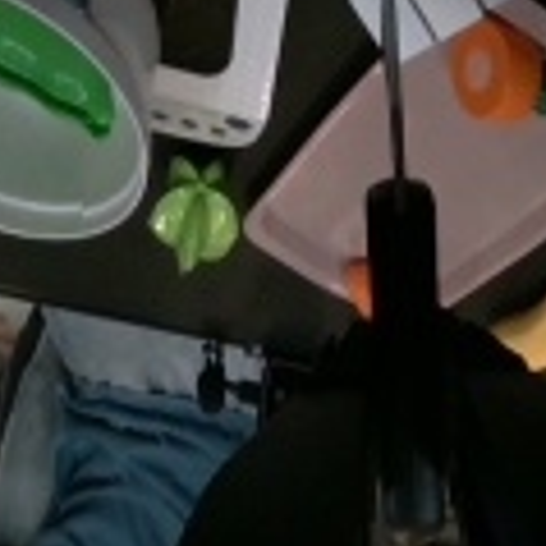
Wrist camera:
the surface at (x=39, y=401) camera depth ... 41 inches
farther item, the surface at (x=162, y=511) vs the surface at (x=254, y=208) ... the surface at (x=162, y=511)
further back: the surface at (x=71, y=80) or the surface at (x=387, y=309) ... the surface at (x=71, y=80)
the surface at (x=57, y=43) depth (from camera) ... 12 inches
